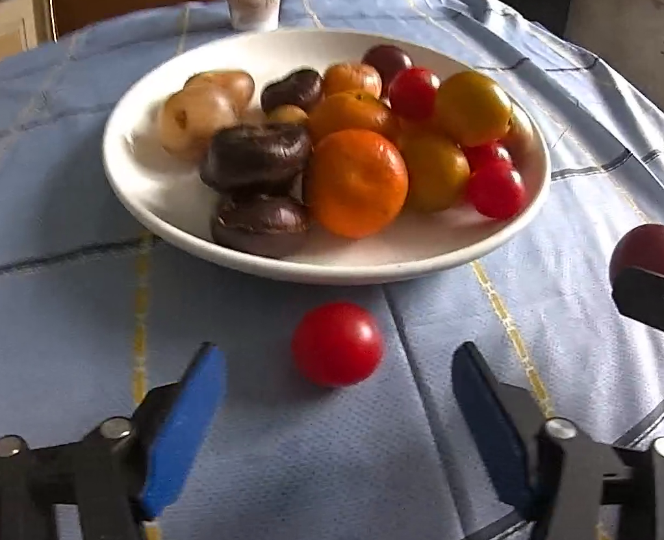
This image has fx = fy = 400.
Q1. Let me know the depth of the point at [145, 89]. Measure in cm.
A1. 21.9 cm, roughly.

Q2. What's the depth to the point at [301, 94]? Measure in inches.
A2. About 8.7 in from the camera.

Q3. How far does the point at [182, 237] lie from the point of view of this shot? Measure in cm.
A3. That's 13.9 cm.

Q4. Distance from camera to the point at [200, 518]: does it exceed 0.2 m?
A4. nope

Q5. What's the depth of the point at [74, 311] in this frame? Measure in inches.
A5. It's about 6.3 in away.

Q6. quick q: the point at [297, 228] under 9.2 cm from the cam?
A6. nope

